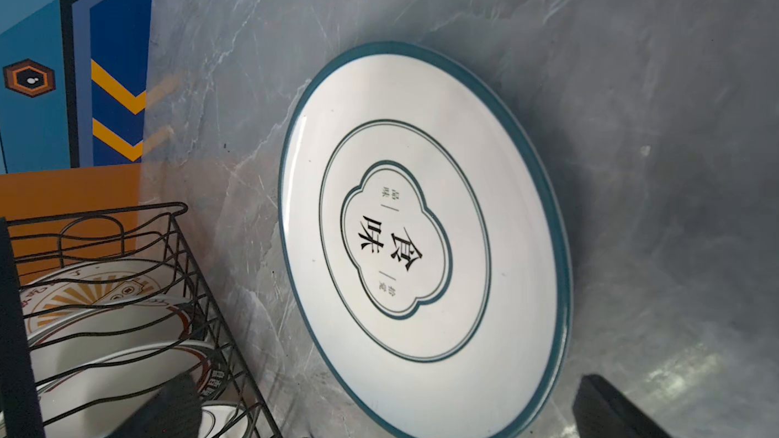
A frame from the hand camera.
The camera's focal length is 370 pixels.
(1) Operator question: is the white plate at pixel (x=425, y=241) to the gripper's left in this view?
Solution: no
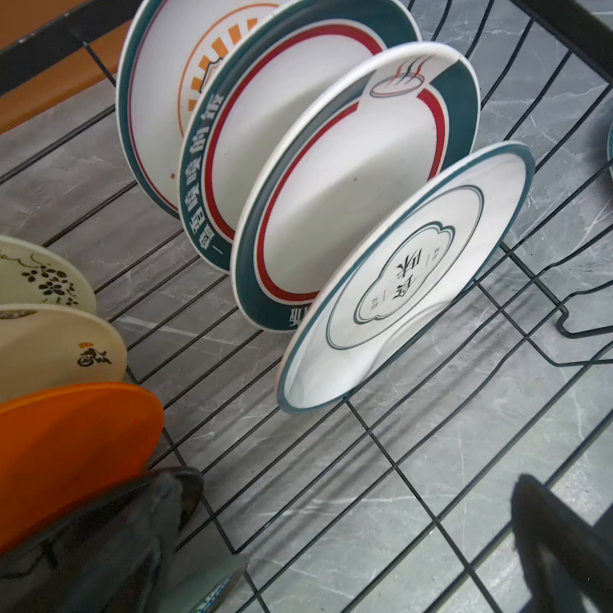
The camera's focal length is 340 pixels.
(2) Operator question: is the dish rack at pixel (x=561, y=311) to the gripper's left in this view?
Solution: no
